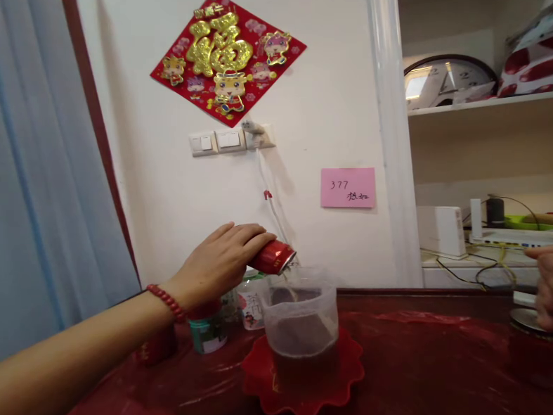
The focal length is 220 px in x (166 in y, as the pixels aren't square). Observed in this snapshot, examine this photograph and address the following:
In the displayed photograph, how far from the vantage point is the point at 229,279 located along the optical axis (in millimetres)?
298

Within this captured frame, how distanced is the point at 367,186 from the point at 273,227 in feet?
0.98

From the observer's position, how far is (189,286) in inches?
10.92

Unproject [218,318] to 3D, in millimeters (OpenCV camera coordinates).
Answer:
(-114, 295, 487)

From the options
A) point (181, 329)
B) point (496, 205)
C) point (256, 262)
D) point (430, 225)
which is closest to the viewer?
point (256, 262)

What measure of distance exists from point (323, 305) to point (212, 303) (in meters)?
0.26

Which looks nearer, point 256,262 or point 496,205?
point 256,262

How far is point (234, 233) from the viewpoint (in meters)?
0.32

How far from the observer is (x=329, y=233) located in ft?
1.99

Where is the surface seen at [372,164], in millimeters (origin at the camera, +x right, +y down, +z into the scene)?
(249, -148, 537)

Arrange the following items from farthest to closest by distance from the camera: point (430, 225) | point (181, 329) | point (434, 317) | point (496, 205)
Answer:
point (496, 205), point (430, 225), point (181, 329), point (434, 317)

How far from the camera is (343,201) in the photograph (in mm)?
572

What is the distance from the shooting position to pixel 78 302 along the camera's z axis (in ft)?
2.31

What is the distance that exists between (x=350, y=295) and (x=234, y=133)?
0.66 meters

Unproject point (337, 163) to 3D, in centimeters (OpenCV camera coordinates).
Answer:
(16.3, -15.4, 55.7)

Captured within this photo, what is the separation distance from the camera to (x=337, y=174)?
0.56 m

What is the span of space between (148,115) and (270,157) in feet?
1.39

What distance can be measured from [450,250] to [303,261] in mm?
408

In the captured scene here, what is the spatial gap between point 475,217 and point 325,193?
1.542ft

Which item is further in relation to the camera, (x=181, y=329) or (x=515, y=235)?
(x=515, y=235)

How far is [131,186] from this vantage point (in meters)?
0.79

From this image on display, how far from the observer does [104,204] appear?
0.73 m
